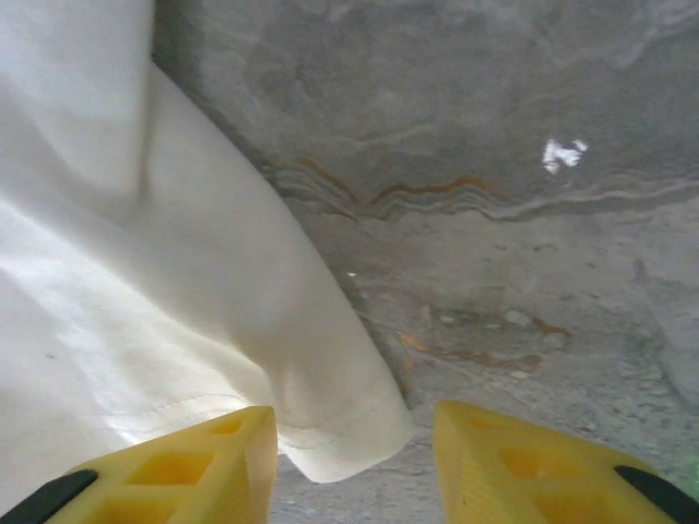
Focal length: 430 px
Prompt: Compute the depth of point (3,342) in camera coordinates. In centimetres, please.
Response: 10.8 cm

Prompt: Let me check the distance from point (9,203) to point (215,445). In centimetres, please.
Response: 6.3 cm

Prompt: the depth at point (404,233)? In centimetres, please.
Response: 8.9 cm

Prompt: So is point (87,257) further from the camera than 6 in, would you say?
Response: no

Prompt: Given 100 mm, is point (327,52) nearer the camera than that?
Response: yes

